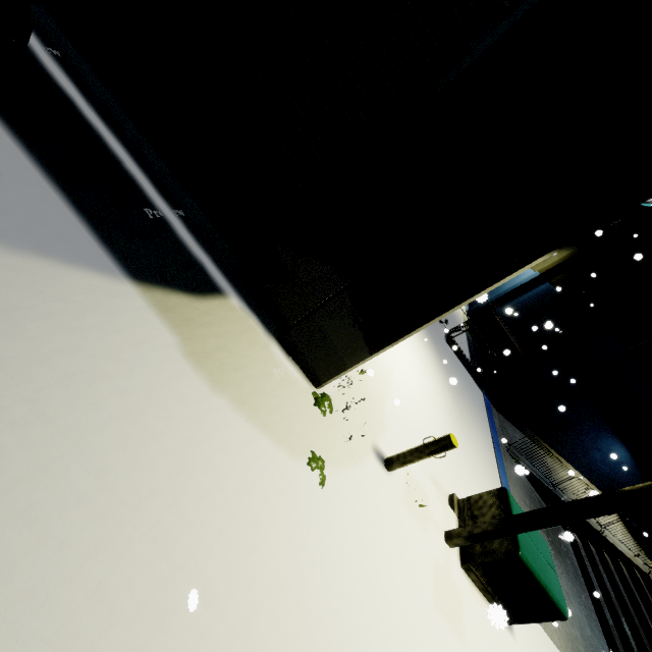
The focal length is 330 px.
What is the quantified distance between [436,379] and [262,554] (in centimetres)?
810

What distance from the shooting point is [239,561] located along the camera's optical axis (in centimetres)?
271

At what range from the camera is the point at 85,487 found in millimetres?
2205

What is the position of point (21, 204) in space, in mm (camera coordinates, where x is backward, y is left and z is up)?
(-2898, 2704, 1082)

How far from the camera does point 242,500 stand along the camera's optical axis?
301 cm

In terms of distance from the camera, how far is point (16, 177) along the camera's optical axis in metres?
2.99

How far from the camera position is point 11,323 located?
239 centimetres

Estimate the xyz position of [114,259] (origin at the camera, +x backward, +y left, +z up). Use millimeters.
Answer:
(-3326, 2157, 681)

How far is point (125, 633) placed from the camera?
2.00 meters

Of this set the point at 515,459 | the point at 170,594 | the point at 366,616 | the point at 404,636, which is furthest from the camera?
the point at 515,459

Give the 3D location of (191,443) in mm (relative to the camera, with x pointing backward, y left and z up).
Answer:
(-2918, 1208, -1053)

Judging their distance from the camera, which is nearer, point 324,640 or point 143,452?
point 143,452

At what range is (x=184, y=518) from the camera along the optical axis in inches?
102

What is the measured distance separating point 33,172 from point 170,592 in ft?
12.6

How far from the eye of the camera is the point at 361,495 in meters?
4.29

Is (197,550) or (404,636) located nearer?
(197,550)

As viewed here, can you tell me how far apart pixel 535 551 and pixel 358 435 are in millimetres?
3506

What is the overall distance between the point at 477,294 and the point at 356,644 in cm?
370

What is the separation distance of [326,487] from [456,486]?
4.51 meters

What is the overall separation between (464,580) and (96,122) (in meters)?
8.39

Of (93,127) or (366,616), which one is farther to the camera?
(93,127)

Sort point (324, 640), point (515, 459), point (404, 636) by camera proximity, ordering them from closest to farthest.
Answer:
point (324, 640) → point (404, 636) → point (515, 459)

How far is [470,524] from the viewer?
5754mm
